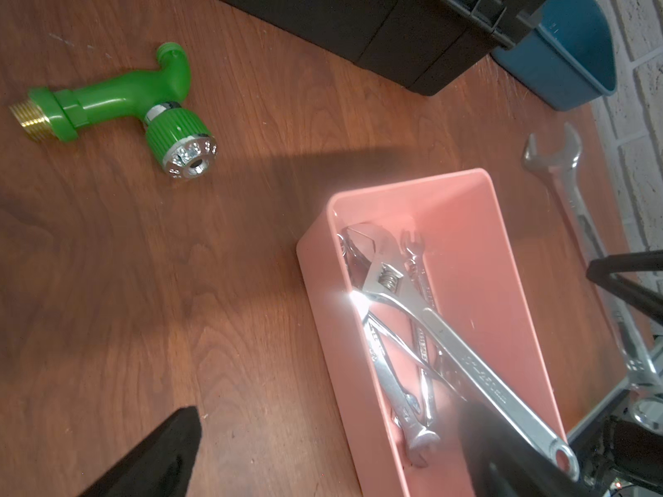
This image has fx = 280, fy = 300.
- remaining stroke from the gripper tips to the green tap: 5 in
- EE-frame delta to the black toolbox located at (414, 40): right by 3 in / up by 5 in / forward by 10 in
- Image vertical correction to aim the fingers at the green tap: up
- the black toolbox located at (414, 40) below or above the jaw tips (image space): above
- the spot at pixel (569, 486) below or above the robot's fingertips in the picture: below
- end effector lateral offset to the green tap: left by 5 in
